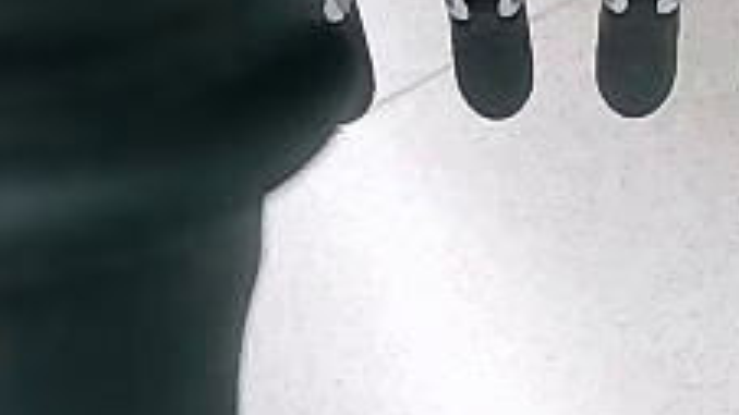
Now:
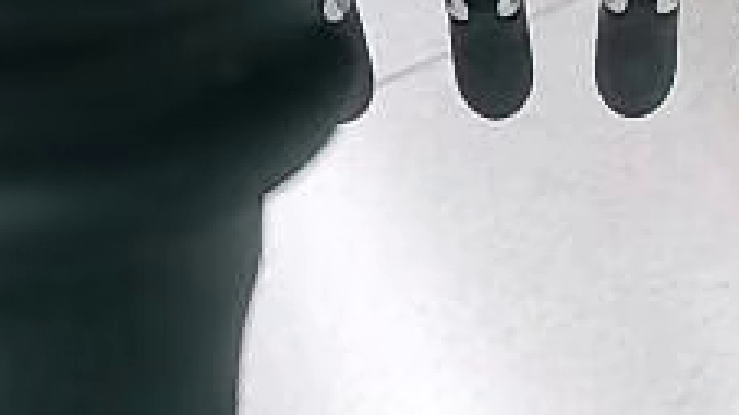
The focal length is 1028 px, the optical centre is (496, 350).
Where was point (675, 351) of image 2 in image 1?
[647, 388]
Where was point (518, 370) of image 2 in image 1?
out of view
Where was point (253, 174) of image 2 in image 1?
on the gripper
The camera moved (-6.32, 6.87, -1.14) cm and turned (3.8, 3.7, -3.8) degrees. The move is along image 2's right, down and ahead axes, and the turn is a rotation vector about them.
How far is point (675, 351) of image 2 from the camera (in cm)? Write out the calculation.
Match in image 1: (647, 388)
Lens distortion: small
Without the rotation = (647, 388) rotated by (-3.8, -3.7, 3.8) degrees = (575, 464)
Shift in y = 464 - 351 = 113 px
Pixels from centre = 464 - 350 = 114 px
Depth = (focal length · move down - pixels from centre · move ahead) / shift = (1028 · 6.87 - 114 · (-1.14)) / 113 = (7062.36 - (-129.96)) / 113 = 7192.32 / 113 = 63.6 cm
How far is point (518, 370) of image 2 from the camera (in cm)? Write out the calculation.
Match in image 1: out of view, so can't triangulate
Depth by eye ≈ 64.5 cm
